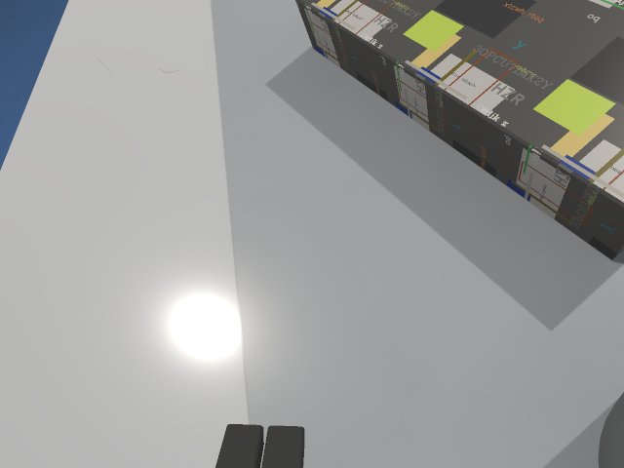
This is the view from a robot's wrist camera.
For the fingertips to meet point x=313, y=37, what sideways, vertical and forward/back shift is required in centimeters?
The fingertips need to go 0.9cm right, 10.6cm up and 14.0cm forward.
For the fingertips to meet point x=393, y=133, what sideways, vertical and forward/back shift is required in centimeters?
The fingertips need to go 4.4cm right, 6.6cm up and 10.0cm forward.
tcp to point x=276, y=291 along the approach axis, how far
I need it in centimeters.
Still 6.2cm.
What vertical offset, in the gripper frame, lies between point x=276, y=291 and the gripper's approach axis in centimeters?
Shift 1.0cm up to line up.
